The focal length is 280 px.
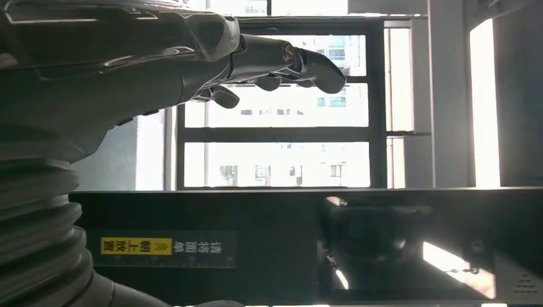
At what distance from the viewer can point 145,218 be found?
13.85 inches

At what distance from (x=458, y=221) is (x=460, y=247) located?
3.3 centimetres

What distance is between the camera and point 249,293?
0.348 meters

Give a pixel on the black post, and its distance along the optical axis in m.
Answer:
(256, 245), 0.352 m

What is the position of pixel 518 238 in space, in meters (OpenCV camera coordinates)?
(0.320, 0.107, 0.355)

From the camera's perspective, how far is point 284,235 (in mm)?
353

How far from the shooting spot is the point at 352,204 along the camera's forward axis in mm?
356

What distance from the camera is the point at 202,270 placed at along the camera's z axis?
1.146 feet

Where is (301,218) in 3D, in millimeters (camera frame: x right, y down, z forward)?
(37, 80, 355)

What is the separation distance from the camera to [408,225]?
0.355 metres

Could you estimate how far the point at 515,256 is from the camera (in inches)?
13.92

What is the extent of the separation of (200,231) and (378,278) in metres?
0.235

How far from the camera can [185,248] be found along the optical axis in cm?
35.1

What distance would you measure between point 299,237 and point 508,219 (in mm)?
274
